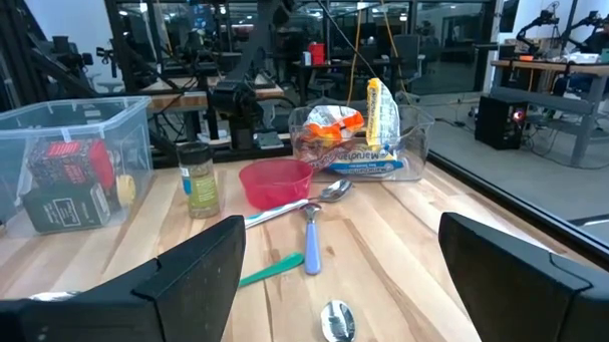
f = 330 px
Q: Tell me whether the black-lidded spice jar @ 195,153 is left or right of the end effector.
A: left
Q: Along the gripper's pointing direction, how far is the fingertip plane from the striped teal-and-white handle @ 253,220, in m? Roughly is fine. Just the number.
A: 0.31
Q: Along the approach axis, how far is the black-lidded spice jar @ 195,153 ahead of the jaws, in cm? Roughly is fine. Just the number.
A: 34
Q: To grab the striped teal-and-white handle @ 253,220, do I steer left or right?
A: left
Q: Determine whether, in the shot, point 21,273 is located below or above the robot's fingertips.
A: below
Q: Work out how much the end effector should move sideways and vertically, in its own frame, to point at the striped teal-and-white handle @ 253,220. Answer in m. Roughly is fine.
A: left 0.10 and down 0.16
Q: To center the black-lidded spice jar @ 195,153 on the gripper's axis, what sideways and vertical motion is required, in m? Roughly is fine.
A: left 0.18 and down 0.07
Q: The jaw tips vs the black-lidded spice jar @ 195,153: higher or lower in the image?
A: lower
